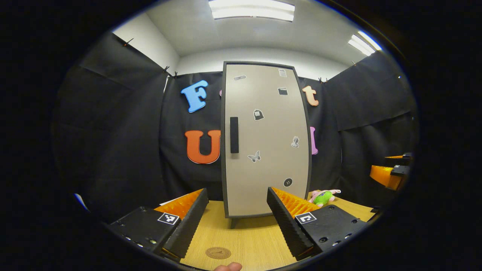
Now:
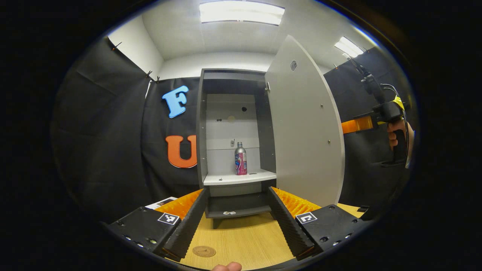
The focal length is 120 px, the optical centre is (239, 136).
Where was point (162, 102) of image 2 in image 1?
[181, 97]
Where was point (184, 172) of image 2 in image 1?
[203, 168]
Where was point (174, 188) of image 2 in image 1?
[192, 185]
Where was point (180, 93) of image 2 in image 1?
[200, 88]
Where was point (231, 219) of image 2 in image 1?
[250, 219]
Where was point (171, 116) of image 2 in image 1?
[190, 110]
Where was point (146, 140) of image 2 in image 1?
[164, 135]
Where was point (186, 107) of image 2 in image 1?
[206, 101]
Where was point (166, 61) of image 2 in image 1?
[182, 57]
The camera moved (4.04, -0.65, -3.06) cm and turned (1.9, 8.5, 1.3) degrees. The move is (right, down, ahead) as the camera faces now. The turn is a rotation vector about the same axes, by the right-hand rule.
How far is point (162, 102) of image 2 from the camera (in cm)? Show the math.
Match in image 1: (181, 97)
Lens distortion: too large to triangulate
Depth ≈ 95.2 cm
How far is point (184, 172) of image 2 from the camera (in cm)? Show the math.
Match in image 1: (203, 168)
Lens distortion: too large to triangulate
Depth ≈ 84.9 cm
